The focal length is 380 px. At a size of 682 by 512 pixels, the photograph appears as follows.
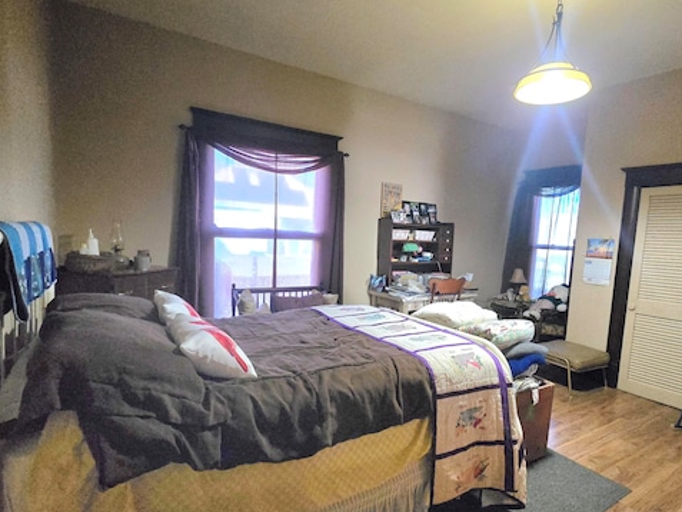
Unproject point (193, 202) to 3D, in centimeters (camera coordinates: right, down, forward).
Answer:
(-118, -42, 334)

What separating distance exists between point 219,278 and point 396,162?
227cm

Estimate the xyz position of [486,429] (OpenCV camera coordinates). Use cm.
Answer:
(69, 82, 166)

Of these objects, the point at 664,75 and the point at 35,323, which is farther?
the point at 664,75

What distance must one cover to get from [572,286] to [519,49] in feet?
7.76

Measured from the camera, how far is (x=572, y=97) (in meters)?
2.23

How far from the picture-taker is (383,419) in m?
1.44

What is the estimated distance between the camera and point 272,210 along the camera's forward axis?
3.78m

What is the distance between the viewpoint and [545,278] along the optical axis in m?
4.90

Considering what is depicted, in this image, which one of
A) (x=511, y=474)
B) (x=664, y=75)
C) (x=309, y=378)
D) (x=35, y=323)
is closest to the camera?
(x=309, y=378)

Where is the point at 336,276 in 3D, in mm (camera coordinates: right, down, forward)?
(-16, 227, 3939)

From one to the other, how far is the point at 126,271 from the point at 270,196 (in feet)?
4.97

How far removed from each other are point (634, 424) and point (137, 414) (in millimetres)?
3363

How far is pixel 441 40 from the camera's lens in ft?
9.78

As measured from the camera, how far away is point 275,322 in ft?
7.69

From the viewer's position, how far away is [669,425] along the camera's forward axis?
2.60 m

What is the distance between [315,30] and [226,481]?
3.03 m

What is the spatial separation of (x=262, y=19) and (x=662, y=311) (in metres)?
4.06

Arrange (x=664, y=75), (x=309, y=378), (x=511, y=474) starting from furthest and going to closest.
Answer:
(x=664, y=75) → (x=511, y=474) → (x=309, y=378)

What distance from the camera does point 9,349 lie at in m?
1.70

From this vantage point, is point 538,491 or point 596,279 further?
point 596,279

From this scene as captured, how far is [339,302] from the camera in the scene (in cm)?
404

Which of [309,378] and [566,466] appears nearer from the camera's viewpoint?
[309,378]
